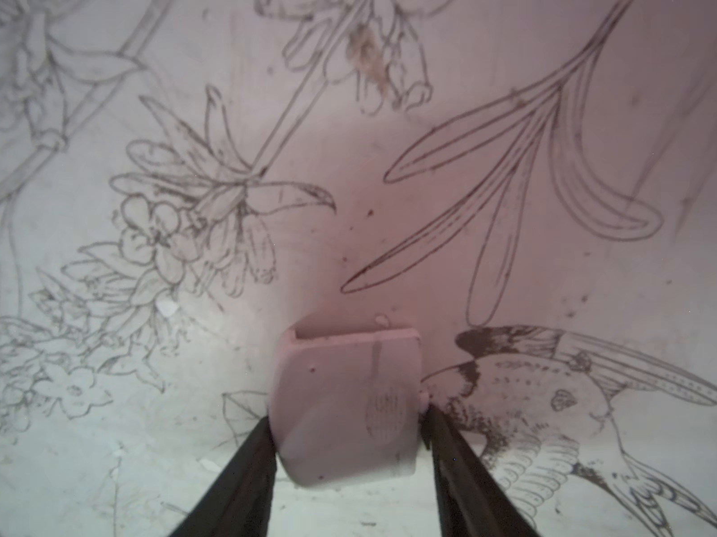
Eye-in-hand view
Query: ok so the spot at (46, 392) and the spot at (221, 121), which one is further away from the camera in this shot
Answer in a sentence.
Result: When the spot at (46, 392) and the spot at (221, 121) are compared by camera distance, the farther is the spot at (46, 392).
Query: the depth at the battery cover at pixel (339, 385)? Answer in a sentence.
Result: The battery cover at pixel (339, 385) has a depth from the camera of 83 millimetres.
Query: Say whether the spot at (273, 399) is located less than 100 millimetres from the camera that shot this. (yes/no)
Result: Yes.
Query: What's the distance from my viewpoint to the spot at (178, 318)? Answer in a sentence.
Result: Relative to the camera, the spot at (178, 318) sits at a depth of 85 millimetres.
